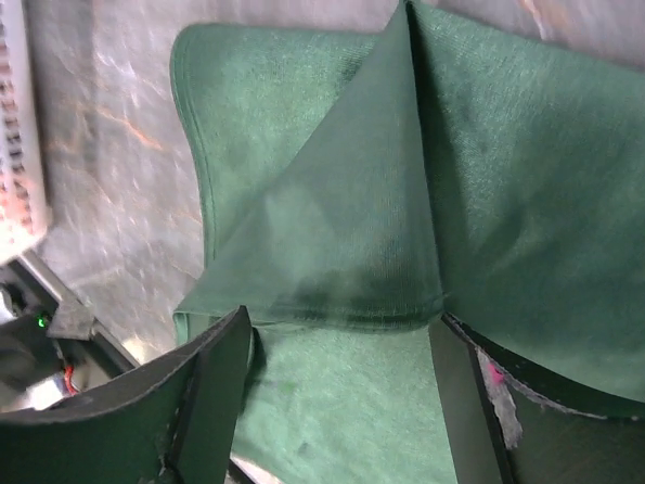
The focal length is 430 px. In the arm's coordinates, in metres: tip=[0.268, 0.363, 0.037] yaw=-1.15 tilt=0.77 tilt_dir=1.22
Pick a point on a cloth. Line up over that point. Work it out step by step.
Cloth: at (429, 167)
Spot straight below the gripper: (345, 316)
Offset right in the image ≈ 0.022 m
Offset up in the image ≈ 0.052 m
Image right, in the arm's axes = (cos(yaw), sin(yaw)) = (cos(-1.15), sin(-1.15)) = (0.408, -0.913)
Image up, in the arm's axes = (-sin(yaw), cos(yaw)) = (0.913, 0.408)
Move = offset right * image right + offset up * image up = 0.022 * (0.408, -0.913) + 0.052 * (0.913, 0.408) = (0.056, 0.001) m
New position = tip + move = (0.268, 0.363) + (0.056, 0.001) = (0.324, 0.364) m
Distance to move = sqrt(0.056^2 + 0.001^2) = 0.056 m
Lined up to begin with (within 0.02 m)? 0.056 >= 0.02, so no
